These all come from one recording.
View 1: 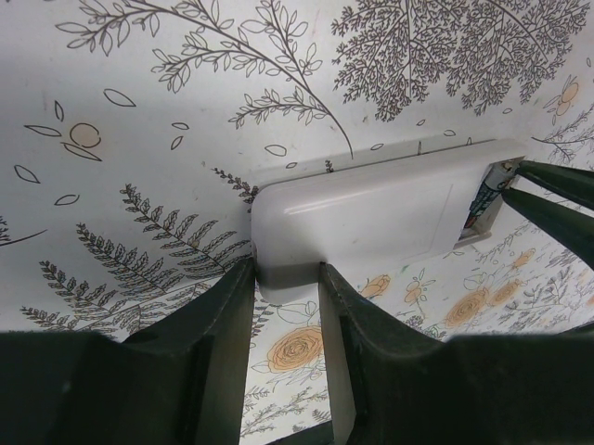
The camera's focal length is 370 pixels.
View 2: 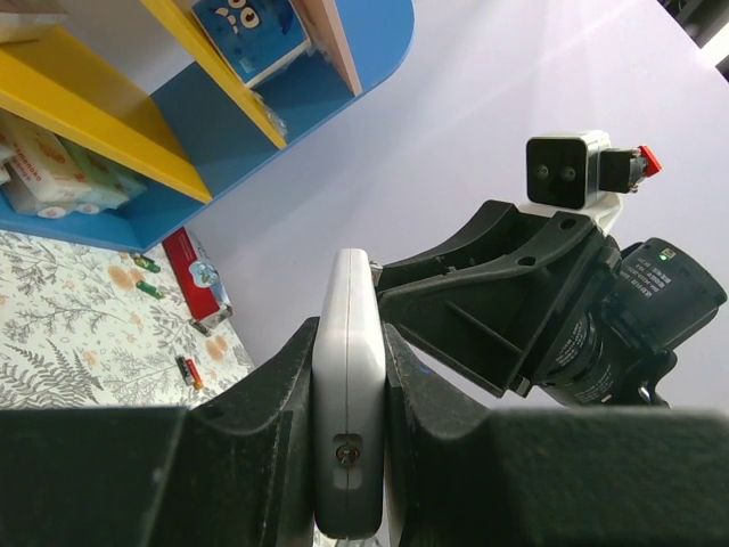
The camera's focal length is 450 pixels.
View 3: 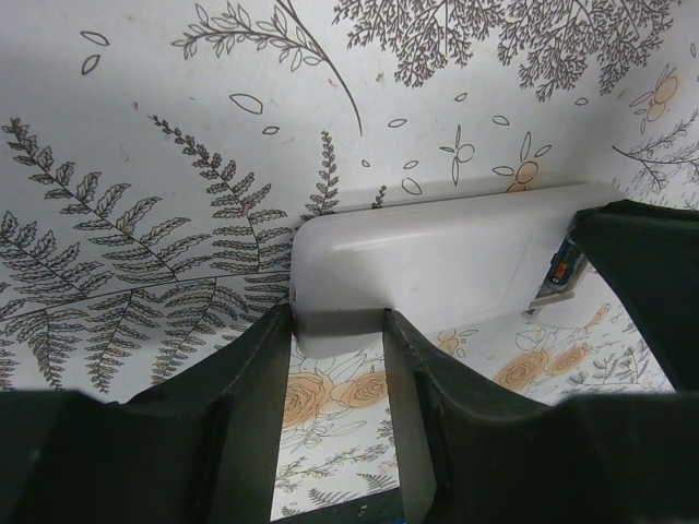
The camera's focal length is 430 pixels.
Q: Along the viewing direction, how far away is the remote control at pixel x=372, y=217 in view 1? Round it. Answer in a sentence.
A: The remote control at pixel x=372, y=217 in view 1 is at a depth of 14 centimeters.
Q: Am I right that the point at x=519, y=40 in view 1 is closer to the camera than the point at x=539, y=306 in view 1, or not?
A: yep
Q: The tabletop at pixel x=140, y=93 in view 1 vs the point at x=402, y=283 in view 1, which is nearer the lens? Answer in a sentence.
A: Between the tabletop at pixel x=140, y=93 in view 1 and the point at x=402, y=283 in view 1, the one closer to the camera is the tabletop at pixel x=140, y=93 in view 1.
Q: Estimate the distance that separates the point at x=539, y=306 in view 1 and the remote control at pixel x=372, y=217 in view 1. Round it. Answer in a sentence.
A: The distance separating the point at x=539, y=306 in view 1 and the remote control at pixel x=372, y=217 in view 1 is roughly 31 centimeters.
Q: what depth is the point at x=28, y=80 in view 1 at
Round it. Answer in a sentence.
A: Judging by eye, the point at x=28, y=80 in view 1 is 9 centimeters from the camera.
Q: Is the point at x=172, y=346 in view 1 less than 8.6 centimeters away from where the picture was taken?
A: yep
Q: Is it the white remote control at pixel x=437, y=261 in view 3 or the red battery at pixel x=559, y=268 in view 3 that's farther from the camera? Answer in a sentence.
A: Ranking the white remote control at pixel x=437, y=261 in view 3 and the red battery at pixel x=559, y=268 in view 3 by depth, the farther comes out as the red battery.
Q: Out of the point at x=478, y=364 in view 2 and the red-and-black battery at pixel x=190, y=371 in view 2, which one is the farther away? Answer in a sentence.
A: Of the pair the point at x=478, y=364 in view 2 and the red-and-black battery at pixel x=190, y=371 in view 2, the one farther out is the red-and-black battery at pixel x=190, y=371 in view 2.
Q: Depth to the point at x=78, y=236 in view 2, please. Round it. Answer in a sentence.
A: The estimated depth of the point at x=78, y=236 in view 2 from the camera is 54 centimeters.
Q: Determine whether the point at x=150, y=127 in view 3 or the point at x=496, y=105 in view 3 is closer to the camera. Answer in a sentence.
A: Between the point at x=150, y=127 in view 3 and the point at x=496, y=105 in view 3, the one that comes first in depth is the point at x=150, y=127 in view 3.
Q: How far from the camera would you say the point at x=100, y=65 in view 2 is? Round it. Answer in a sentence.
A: Judging by eye, the point at x=100, y=65 in view 2 is 55 centimeters from the camera.
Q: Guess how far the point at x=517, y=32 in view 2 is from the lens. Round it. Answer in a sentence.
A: Looking through the camera, the point at x=517, y=32 in view 2 is about 82 centimeters away.
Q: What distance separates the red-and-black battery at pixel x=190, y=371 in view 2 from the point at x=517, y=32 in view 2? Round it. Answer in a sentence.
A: The vector from the red-and-black battery at pixel x=190, y=371 in view 2 to the point at x=517, y=32 in view 2 has a length of 81 centimeters.
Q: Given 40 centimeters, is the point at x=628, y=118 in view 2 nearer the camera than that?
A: nope
